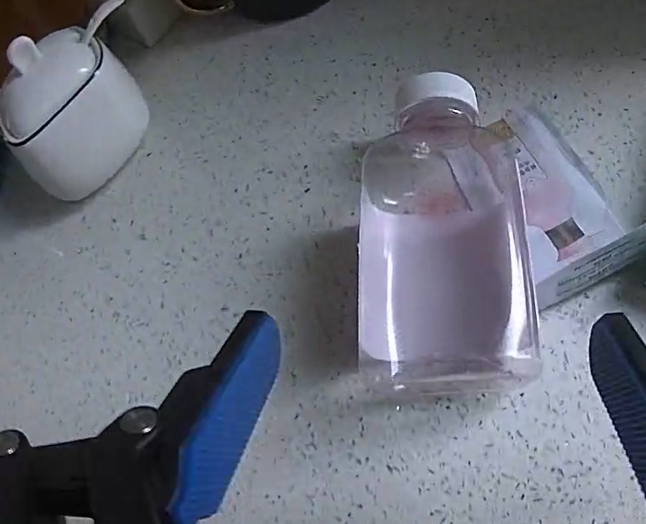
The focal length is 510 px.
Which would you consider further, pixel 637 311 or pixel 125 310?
pixel 125 310

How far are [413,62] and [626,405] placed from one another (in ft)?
0.803

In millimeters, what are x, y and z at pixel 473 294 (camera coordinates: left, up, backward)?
(-54, -13, -181)

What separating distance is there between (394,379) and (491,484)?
0.066 meters

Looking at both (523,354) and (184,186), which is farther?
(184,186)

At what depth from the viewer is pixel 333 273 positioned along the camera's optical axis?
24.3cm

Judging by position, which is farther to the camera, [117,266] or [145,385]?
[117,266]

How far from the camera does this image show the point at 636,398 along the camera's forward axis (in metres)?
0.079

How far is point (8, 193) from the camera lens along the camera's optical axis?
1.066 ft

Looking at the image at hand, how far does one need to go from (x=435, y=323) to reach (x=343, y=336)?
58mm

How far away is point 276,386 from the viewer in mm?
229

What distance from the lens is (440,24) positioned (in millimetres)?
287

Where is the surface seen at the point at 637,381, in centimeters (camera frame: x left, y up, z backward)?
(-5.6, -2.5, -8.0)

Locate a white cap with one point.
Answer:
(438, 92)

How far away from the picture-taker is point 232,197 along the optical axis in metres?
0.273

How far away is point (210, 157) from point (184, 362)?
0.385 feet

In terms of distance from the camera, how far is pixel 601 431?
185 millimetres

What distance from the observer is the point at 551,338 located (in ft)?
0.673
